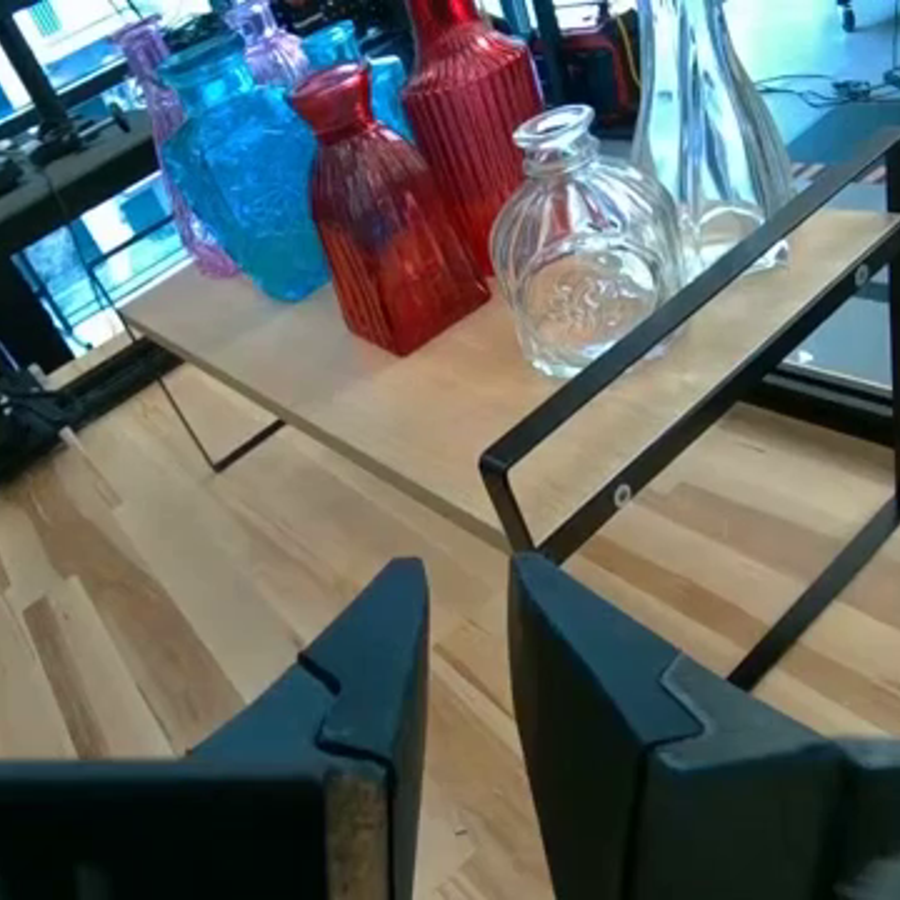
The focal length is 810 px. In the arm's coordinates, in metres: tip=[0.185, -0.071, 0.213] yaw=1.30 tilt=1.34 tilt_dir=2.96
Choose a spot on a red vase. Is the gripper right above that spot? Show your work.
Red vase: at (408, 286)
Going straight down, the gripper lands: below the picture
Gap right in the picture ≈ -0.023 m
Gap up in the picture ≈ 0.240 m
Picture right, in the arm's axes = (cos(yaw), sin(yaw)) = (cos(1.30), sin(1.30)) = (0.267, 0.964)
Picture up, in the arm's axes = (-sin(yaw), cos(yaw)) = (-0.964, 0.267)
Move = gap right × picture right + gap up × picture up = -0.023 × (0.267, 0.964) + 0.240 × (-0.964, 0.267) = (-0.238, 0.042) m
Goal = tip + move = (0.185, -0.071) + (-0.238, 0.042) = (-0.053, -0.029) m
Distance to move = √((-0.238)² + 0.042²) = 0.242 m
Lined up (within 0.02 m)? 0.242 ≥ 0.02, so no
